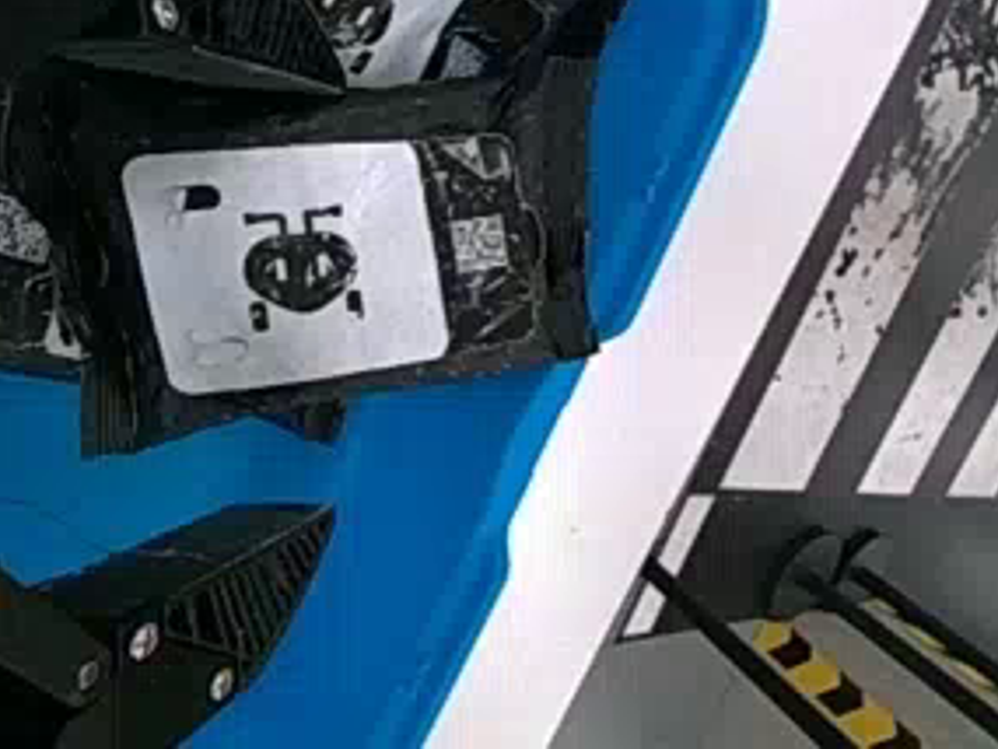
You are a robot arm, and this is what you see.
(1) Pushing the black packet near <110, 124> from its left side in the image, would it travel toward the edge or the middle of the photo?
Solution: The middle
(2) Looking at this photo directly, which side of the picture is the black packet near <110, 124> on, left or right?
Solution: Left
